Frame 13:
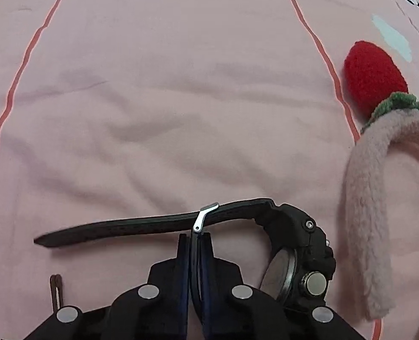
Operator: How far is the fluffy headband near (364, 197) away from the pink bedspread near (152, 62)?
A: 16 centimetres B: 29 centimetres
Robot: A
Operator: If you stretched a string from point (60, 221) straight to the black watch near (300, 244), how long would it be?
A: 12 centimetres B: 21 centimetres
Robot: A
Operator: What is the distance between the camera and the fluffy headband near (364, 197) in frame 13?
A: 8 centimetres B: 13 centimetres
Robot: B
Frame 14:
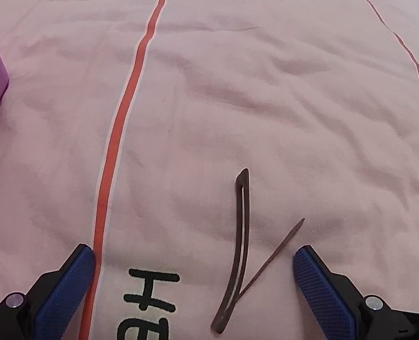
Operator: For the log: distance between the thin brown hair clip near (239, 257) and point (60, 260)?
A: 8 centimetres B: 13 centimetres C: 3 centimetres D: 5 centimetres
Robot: A
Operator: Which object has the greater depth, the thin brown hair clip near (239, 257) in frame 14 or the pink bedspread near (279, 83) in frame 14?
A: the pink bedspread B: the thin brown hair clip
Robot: A
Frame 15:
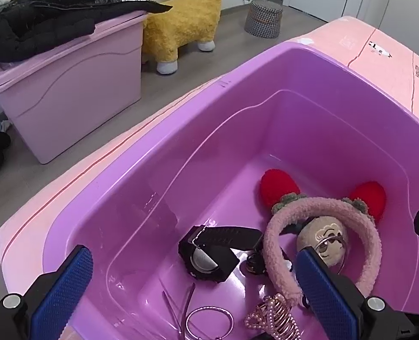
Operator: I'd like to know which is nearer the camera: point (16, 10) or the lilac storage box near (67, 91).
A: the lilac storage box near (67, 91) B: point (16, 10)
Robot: B
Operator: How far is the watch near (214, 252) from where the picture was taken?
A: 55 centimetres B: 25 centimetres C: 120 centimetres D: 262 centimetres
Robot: B
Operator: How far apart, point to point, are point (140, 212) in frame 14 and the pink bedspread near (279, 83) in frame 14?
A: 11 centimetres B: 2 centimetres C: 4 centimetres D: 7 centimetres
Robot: A
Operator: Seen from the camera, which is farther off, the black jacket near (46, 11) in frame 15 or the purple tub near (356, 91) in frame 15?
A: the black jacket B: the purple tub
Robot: A
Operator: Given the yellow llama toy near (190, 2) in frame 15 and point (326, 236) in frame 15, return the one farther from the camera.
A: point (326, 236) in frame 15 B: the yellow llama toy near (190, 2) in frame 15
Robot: B
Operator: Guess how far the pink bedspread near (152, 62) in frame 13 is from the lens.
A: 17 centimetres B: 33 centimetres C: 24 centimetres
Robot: A
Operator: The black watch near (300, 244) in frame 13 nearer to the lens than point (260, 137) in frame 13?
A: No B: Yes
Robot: B
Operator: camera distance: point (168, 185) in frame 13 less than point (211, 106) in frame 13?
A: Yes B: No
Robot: A
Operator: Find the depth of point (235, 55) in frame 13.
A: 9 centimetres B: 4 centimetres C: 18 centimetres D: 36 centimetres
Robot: C
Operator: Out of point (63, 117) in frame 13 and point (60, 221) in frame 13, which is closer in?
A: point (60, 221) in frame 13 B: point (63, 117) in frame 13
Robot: A
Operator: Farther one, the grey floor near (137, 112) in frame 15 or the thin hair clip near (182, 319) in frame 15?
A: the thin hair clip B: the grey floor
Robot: B
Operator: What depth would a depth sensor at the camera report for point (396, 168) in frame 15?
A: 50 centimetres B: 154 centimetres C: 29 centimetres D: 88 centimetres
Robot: C
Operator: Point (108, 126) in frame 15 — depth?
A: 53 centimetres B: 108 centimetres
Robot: B
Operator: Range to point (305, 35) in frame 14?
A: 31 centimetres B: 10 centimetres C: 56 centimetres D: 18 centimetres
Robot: D
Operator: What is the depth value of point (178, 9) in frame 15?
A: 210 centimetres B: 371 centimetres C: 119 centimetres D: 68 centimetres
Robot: C
